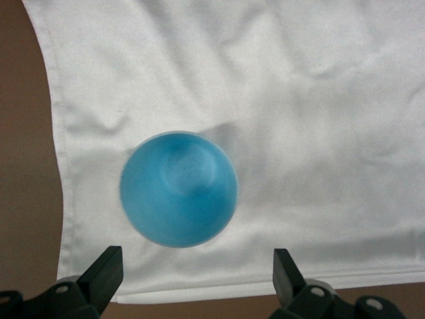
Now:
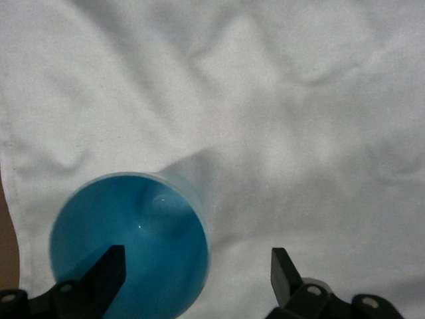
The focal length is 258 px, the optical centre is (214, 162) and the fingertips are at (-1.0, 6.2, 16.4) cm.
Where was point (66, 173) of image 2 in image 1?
[108, 133]
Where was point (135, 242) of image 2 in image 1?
[165, 196]
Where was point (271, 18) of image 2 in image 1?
[289, 18]
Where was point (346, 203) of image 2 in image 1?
[334, 176]
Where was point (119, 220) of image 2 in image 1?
[153, 177]
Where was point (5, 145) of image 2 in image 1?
[57, 106]
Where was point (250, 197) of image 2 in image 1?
[258, 165]
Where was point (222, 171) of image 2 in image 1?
[238, 142]
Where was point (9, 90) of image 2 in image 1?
[63, 58]
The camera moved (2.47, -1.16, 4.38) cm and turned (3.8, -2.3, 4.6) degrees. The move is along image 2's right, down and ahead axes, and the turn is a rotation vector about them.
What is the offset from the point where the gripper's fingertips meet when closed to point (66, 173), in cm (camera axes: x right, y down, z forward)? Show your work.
In image 1: (108, 133)
Lens distortion: small
Corrected for the turn = (108, 133) rotated by (-3.8, 2.3, -4.6) degrees = (119, 159)
Shift in x = 119 - 66 = 53 px
Pixels from centre = 119 - 214 = -95 px
Depth = (focal length * move right - pixels from centre * move ahead) / shift = (258 * 2.47 - (-95) * 4.38) / 53 = (637.26 - (-416.1)) / 53 = 1053.36 / 53 = 19.9 cm
Right of the camera ≈ -11.6 cm
Down from the camera ≈ 0.9 cm
Offset = (right, down, depth) - fingertips = (-11.6, 0.9, 19.9) - (-1.0, 6.2, 16.4) = (-10.6, -5.3, 3.5) cm
Between the fingers? no
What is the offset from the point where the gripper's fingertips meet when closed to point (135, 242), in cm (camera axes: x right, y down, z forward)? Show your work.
In image 1: (165, 196)
Lens distortion: small
Corrected for the turn = (165, 196) rotated by (-3.8, 2.3, -4.6) degrees = (179, 217)
Shift in x = 179 - 135 = 44 px
Pixels from centre = 179 - 214 = -35 px
Depth = (focal length * move right - pixels from centre * move ahead) / shift = (258 * 2.47 - (-35) * 4.38) / 44 = (637.26 - (-153.3)) / 44 = 790.56 / 44 = 18.0 cm
Right of the camera = (x - centre x) * depth / focal length = (135 - 214) * 18.0 / 258 = -5.5 cm
Down from the camera = (y - centre y) * depth / focal length = (242 - 162) * 18.0 / 258 = 5.6 cm
Offset = (right, down, depth) - fingertips = (-5.5, 5.6, 18.0) - (-1.0, 6.2, 16.4) = (-4.5, -0.6, 1.6) cm
Between the fingers? no
